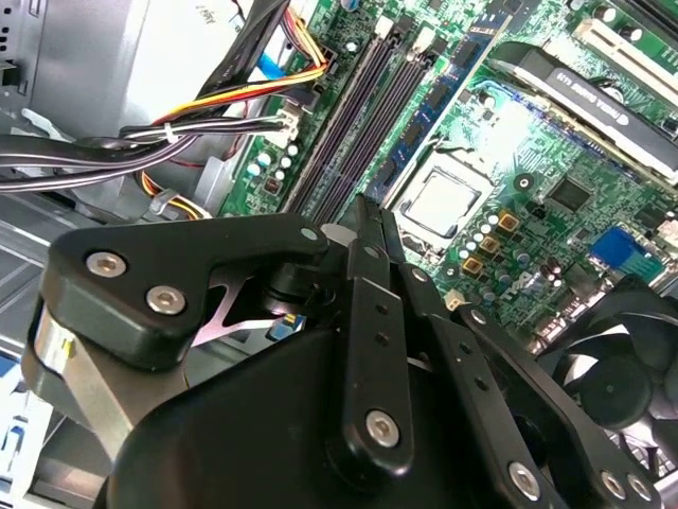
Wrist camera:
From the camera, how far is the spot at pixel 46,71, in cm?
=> roughly 25.7 cm
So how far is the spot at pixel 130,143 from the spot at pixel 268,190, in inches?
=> roughly 3.4 in
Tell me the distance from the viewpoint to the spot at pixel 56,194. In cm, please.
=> roughly 28.7 cm
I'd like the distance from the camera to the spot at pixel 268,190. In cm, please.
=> roughly 26.3 cm
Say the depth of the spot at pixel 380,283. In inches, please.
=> roughly 4.3 in
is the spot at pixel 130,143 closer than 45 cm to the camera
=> yes
